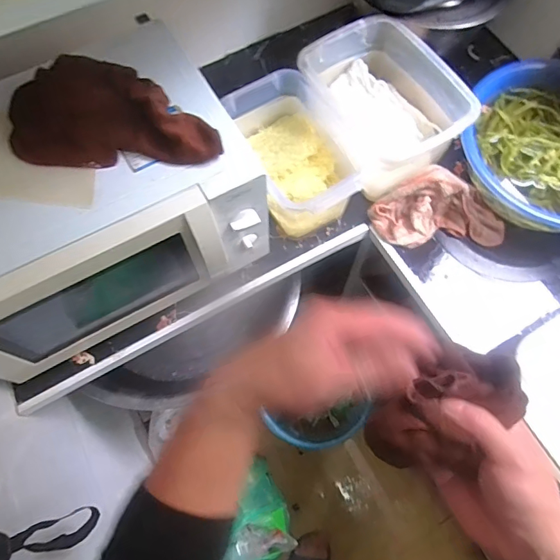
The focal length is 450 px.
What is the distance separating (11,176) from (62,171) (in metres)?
0.05

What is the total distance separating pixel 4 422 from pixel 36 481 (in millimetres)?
94

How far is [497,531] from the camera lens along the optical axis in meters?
0.32

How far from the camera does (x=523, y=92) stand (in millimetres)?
755

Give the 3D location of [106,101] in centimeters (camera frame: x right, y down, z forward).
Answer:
(-19.0, -19.6, 49.9)

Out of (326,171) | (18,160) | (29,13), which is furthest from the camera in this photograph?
(326,171)

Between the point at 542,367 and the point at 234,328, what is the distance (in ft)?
1.94

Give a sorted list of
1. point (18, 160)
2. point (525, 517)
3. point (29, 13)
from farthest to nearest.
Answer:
point (18, 160) > point (29, 13) > point (525, 517)

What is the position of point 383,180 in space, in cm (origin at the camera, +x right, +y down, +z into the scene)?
(16.8, -16.0, 73.5)

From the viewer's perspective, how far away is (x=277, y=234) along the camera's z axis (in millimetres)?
748

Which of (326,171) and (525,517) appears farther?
(326,171)

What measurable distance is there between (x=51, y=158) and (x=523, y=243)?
0.70 metres

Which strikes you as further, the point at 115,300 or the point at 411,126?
the point at 115,300

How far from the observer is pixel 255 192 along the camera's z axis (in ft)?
1.82

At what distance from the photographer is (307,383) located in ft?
1.00

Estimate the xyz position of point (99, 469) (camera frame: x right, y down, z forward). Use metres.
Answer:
(-0.327, 0.343, 0.823)

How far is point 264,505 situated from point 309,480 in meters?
0.28

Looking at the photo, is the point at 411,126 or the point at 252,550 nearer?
the point at 411,126

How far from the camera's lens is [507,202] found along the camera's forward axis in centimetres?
68.7

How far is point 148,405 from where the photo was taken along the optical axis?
2.593 ft

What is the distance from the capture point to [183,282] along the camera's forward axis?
2.096 ft

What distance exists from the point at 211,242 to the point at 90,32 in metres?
0.36

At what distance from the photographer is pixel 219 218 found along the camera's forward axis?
1.850ft
